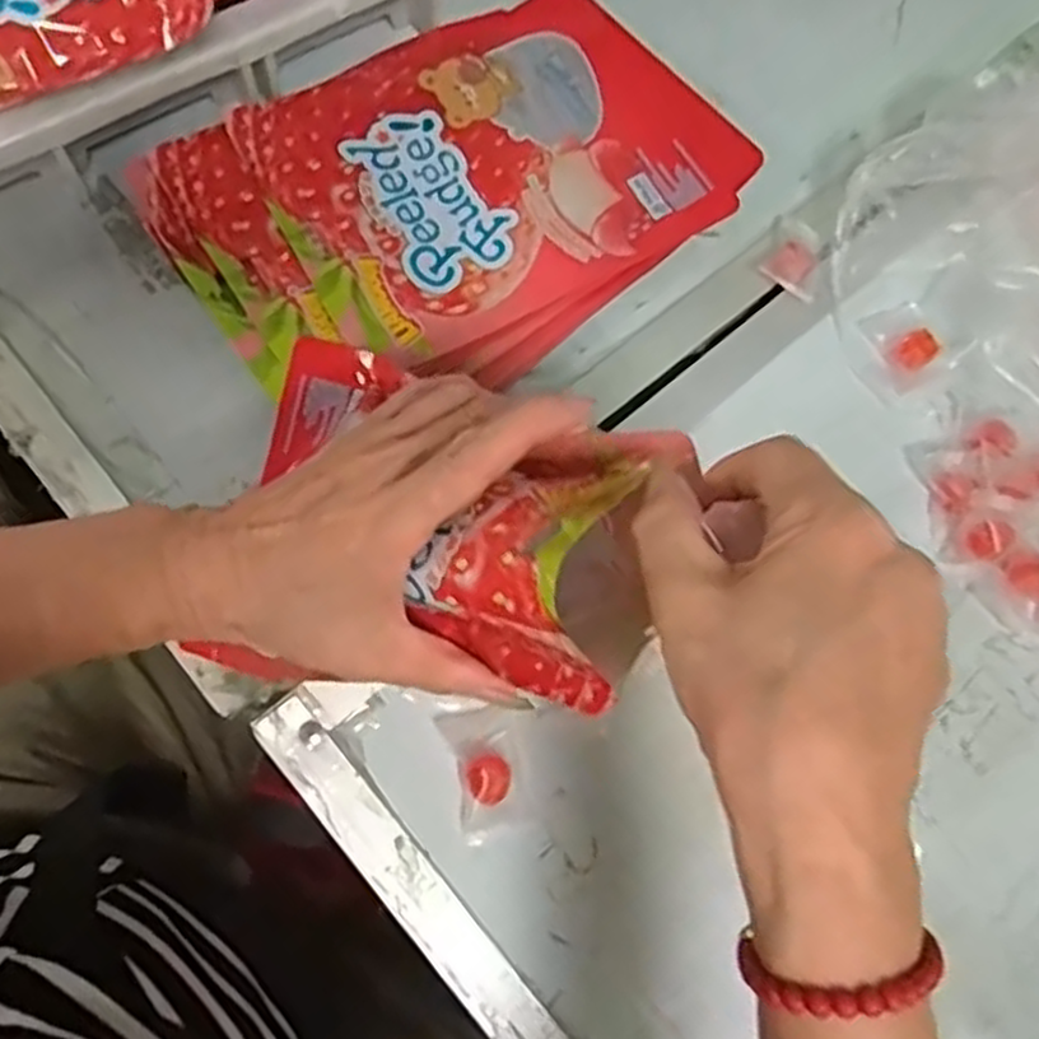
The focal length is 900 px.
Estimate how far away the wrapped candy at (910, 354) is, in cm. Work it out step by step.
Opposite edges: (861, 374), (946, 343)
Physical span ≈ 4.7 cm
Span in the image = √((946 − 861)² + (374 − 343)²) = 90 px
Depth = focal length × physical span ÷ span in the image = 900 × 4.7 ÷ 90 = 47.0 cm
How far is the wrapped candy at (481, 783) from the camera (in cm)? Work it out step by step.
Opposite edges: (480, 705), (480, 844)
Physical span ≈ 6.0 cm
Span in the image = 844 − 705 = 139 px
Depth = focal length × physical span ÷ span in the image = 900 × 6.0 ÷ 139 = 38.8 cm
